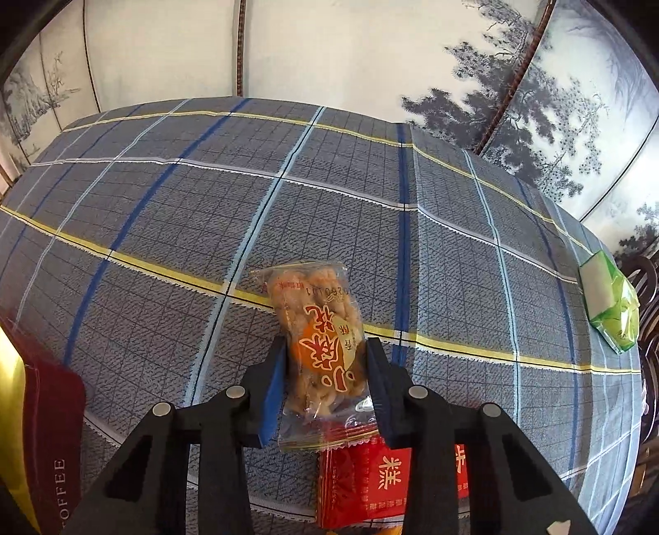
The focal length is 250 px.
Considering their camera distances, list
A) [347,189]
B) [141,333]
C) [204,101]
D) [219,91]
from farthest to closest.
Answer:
[219,91]
[204,101]
[347,189]
[141,333]

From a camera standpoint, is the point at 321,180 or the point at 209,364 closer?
the point at 209,364

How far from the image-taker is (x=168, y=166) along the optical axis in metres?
0.19

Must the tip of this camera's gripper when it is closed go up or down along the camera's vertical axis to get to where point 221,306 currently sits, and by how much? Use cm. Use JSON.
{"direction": "up", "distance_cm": 2.0}

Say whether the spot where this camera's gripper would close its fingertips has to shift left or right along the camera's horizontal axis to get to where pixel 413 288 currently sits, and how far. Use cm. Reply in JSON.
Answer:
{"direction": "right", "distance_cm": 5.7}

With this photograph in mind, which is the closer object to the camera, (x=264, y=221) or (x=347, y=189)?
(x=264, y=221)

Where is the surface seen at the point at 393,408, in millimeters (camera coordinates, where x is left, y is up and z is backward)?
(-21, -41, -72)

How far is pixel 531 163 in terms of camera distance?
385mm

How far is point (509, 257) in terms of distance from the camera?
0.648 ft

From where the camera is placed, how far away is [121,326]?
117 mm

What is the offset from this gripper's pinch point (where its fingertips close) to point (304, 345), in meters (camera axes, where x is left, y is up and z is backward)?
(0.010, 0.006, 0.021)

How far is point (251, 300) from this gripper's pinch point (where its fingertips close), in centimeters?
5.1

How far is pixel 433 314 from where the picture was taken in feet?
0.51

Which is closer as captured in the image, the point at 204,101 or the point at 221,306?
the point at 221,306

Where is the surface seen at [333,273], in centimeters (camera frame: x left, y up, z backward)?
(-0.3, 0.3, -12.2)

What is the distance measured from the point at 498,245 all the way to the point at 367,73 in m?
0.37

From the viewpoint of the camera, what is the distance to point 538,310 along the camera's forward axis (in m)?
0.17

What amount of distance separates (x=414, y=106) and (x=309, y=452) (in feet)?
1.68

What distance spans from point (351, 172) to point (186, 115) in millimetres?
238

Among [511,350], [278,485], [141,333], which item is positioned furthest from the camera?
[511,350]

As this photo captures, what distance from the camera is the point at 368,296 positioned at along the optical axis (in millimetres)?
154

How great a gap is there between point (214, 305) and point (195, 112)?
27.9 cm

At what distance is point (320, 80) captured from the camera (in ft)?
1.18

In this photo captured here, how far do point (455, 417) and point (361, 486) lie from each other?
0.06 meters

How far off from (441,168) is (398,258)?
15.4cm

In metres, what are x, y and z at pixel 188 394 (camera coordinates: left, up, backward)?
(0.074, -0.060, -0.109)

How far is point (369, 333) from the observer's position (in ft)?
0.47
